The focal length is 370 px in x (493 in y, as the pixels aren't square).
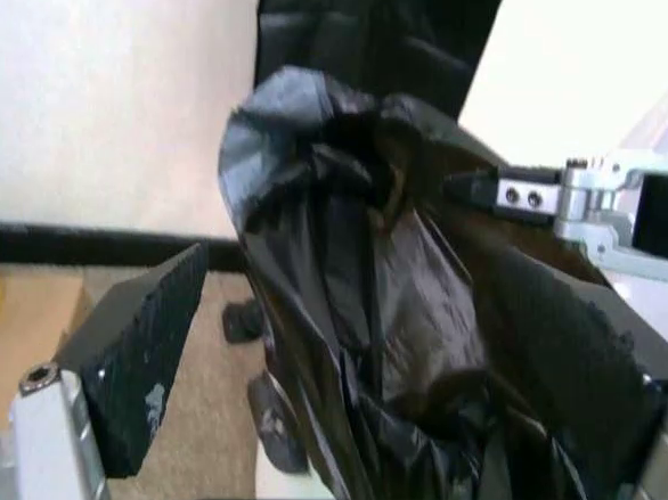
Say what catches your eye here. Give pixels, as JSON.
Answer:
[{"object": "bag", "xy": [380, 313]}]

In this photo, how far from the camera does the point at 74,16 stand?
0.399 metres

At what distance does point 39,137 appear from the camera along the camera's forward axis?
445mm

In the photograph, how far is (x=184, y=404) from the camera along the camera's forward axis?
0.459 m

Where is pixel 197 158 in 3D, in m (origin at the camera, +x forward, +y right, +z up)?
(0.511, -0.189, 0.095)

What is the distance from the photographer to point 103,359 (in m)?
0.072

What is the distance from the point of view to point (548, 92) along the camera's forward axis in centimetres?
60.1

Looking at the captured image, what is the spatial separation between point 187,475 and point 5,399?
18.6cm

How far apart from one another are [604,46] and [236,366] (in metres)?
0.664

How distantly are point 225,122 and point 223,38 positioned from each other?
8.1 cm

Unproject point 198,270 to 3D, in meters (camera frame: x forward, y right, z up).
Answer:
(0.117, -0.043, -0.005)

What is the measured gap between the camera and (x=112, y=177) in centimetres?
49.2

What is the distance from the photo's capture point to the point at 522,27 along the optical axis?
537mm

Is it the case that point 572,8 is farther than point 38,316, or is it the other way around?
point 572,8

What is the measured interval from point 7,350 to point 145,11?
12.23 inches

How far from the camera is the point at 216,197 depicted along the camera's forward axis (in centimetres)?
54.6

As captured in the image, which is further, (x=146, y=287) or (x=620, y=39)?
(x=620, y=39)

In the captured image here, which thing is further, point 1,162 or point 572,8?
point 572,8
